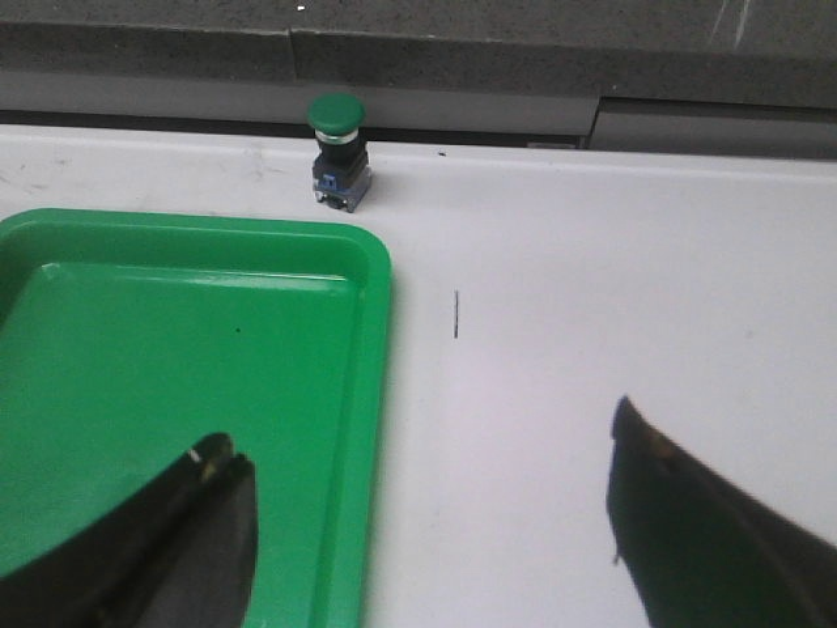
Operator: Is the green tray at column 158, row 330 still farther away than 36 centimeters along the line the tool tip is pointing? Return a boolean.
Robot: false
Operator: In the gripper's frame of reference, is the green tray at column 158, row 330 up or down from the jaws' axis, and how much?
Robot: down 8.7 centimeters
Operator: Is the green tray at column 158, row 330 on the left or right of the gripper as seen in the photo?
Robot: left
